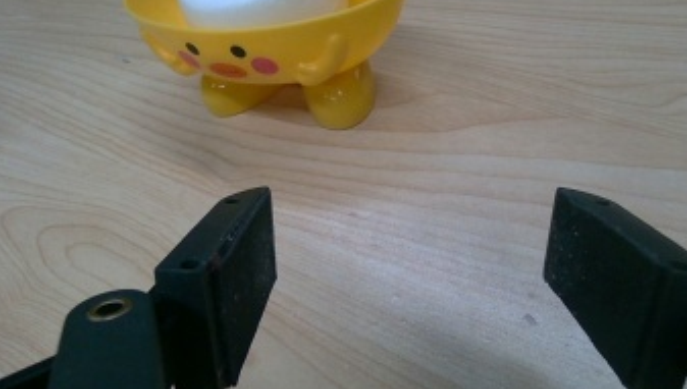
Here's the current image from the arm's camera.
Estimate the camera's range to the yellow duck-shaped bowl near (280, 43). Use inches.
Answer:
I'd estimate 6.1 in.
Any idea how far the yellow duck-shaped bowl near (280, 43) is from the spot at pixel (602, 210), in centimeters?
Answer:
Just about 11.7 cm.
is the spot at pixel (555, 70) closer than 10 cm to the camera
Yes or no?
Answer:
No
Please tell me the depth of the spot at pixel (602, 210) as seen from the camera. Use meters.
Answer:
I'd estimate 0.083 m.
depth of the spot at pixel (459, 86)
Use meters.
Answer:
Roughly 0.197 m from the viewpoint.
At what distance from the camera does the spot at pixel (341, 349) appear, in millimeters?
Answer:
The camera is 139 mm from the spot at pixel (341, 349).
